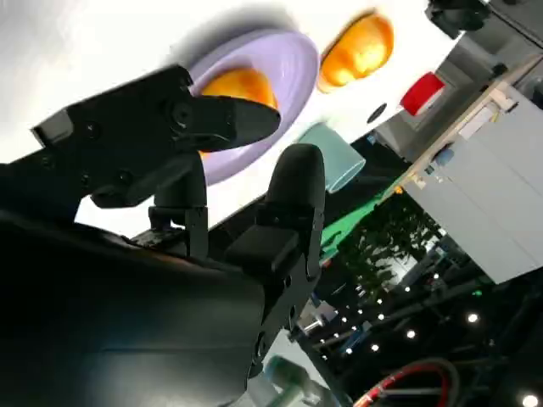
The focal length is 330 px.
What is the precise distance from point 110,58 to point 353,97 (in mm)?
416

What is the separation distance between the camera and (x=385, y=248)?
3.989 metres

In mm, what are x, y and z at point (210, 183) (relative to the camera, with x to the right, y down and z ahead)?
(-70, -26, 386)

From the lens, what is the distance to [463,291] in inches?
176.58

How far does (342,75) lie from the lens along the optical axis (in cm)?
38.1

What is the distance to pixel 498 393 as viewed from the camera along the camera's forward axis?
328.2 cm

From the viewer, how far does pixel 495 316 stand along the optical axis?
424.1cm

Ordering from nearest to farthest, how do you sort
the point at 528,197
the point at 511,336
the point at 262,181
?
the point at 262,181, the point at 528,197, the point at 511,336

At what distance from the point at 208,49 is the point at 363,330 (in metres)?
5.461

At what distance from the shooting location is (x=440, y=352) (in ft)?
14.803

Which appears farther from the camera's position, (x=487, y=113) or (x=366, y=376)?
(x=366, y=376)

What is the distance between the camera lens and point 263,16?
0.270 m

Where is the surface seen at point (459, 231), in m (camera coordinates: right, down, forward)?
(1.336, 0.184, 2.355)

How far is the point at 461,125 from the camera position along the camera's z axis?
5.539 ft

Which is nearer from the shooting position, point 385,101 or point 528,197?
point 385,101

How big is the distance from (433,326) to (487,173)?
334.5cm

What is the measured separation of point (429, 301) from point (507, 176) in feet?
10.680

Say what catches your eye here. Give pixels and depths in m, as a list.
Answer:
- mug [335,162]: 0.518 m
- plated bread [242,85]: 0.280 m
- plate [284,59]: 0.323 m
